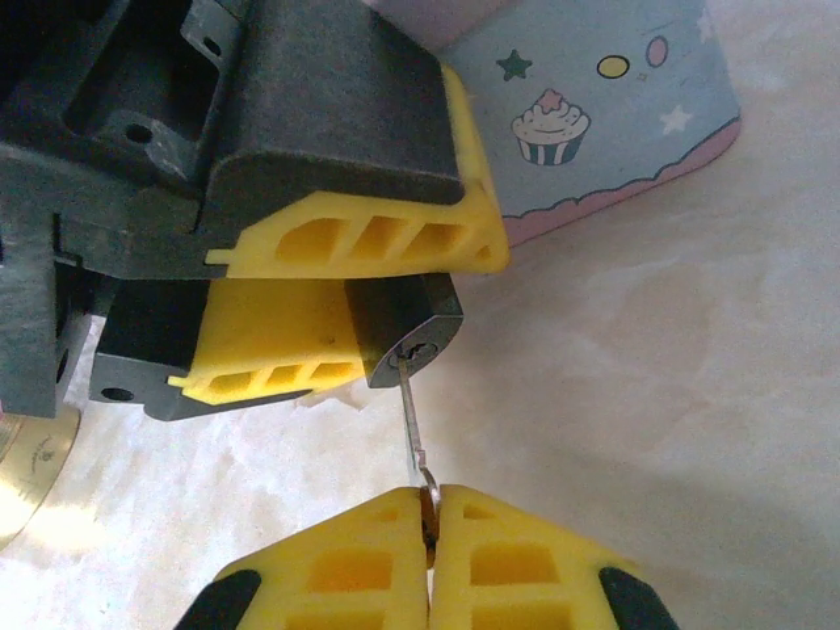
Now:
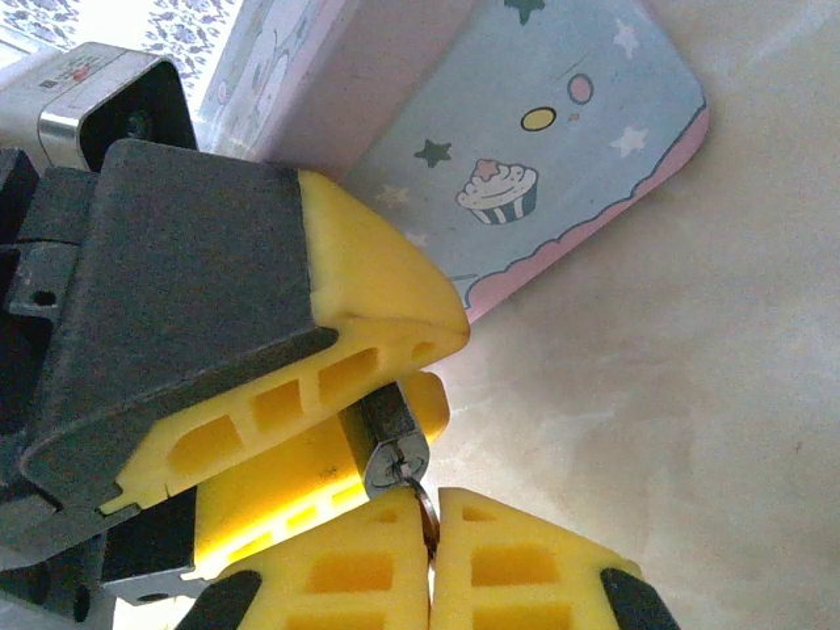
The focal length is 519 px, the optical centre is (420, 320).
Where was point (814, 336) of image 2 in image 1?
out of view
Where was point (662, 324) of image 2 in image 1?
[743, 186]
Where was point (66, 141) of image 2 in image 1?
out of view
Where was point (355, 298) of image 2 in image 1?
moved
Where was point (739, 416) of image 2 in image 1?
[821, 247]
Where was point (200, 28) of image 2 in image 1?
out of view
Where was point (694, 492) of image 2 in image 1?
[763, 313]
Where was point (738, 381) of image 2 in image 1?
[823, 220]
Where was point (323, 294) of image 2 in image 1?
moved
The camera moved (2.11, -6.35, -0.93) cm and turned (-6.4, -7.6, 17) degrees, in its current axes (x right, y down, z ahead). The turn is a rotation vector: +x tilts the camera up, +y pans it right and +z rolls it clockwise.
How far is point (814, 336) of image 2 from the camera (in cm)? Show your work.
Same point in image 1: out of view, so can't triangulate
Depth: about 8.5 cm
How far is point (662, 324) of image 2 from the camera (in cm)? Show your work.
Same point in image 1: (743, 186)
Lens distortion: small
Corrected for the turn = (743, 186) rotated by (6.4, 7.6, -17) degrees = (793, -8)
Shift in y = -8 - 324 = -332 px
Pixels from centre = -8 - 320 = -328 px
Depth = (focal length * move down - pixels from centre * move ahead) / shift = (519 * (-6.35) - (-328) * (-0.93)) / (-332) = (-3295.65 - 305.04) / (-332) = -3600.69 / (-332) = 10.8 cm
